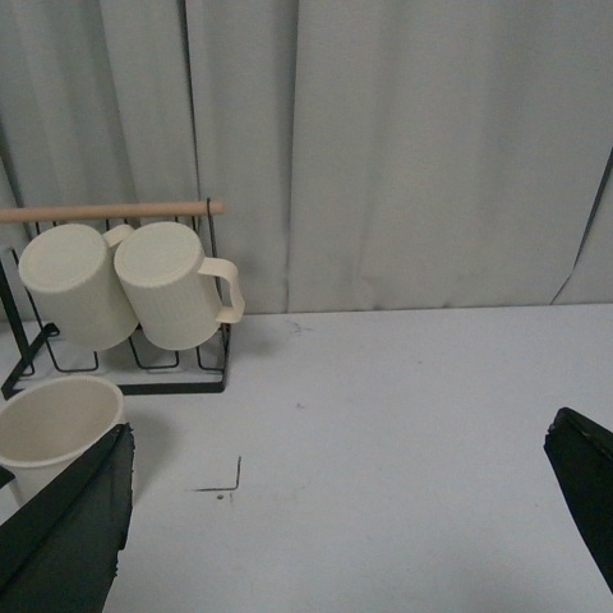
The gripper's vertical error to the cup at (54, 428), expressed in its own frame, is 20.8 cm down.
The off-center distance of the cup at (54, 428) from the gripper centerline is 18.6 cm to the left.
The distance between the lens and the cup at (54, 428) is 39.8 cm.
